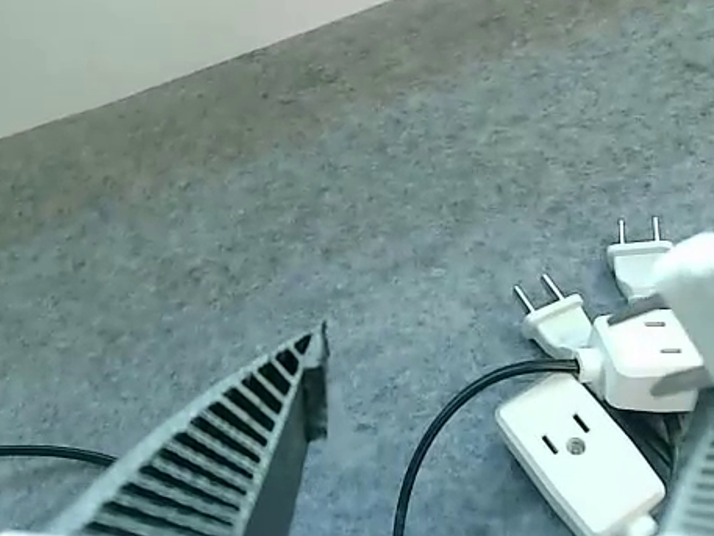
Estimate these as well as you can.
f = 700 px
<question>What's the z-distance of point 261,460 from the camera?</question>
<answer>9.9 centimeters.</answer>
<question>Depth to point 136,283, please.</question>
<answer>35.4 centimeters.</answer>
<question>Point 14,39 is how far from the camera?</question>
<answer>44.3 centimeters.</answer>
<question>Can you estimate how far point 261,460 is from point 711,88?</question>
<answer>32.6 centimeters.</answer>
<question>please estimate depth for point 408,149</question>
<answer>37.0 centimeters.</answer>
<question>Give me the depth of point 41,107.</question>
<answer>47.6 centimeters.</answer>
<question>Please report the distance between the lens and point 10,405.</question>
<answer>32.1 centimeters.</answer>
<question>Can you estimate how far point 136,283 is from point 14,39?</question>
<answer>20.6 centimeters.</answer>
